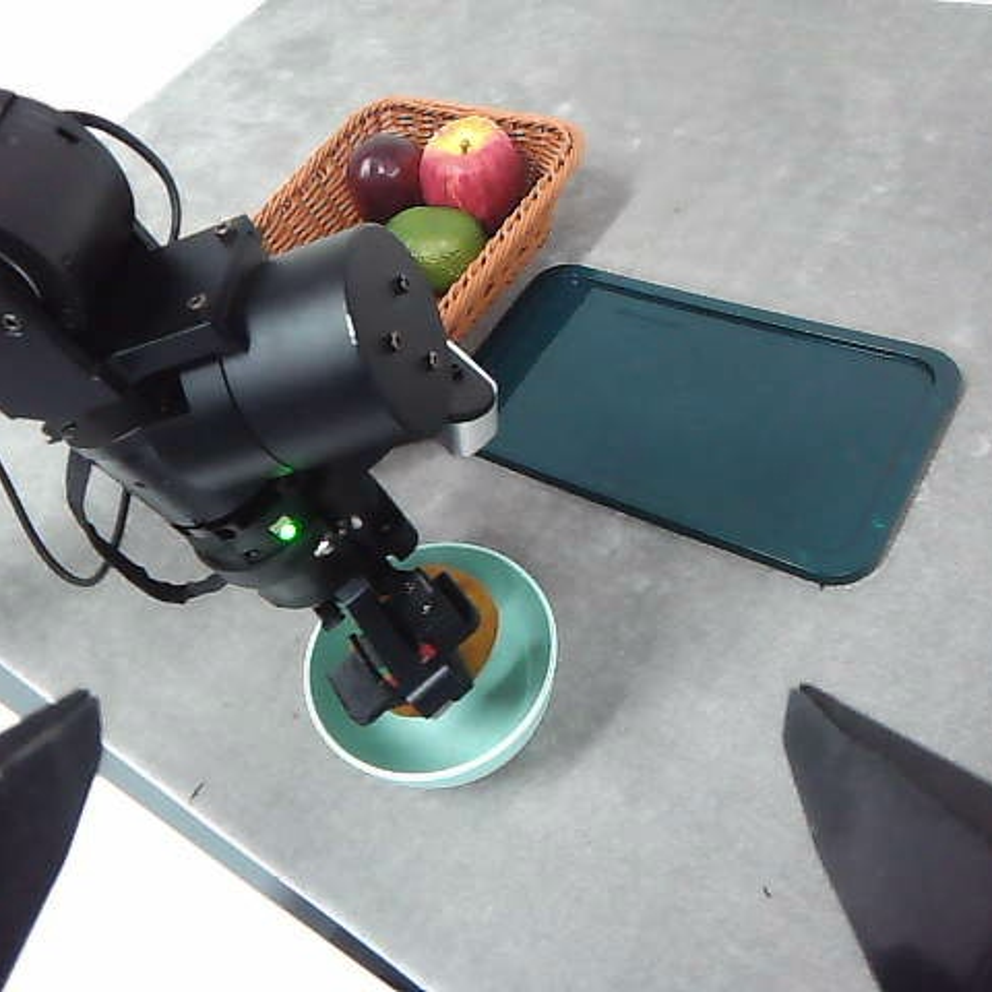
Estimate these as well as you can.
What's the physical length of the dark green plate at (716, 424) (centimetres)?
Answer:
27.0
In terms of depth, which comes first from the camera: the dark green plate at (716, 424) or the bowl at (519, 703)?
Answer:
bowl
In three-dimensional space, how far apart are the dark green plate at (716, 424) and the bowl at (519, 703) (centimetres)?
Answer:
20.6
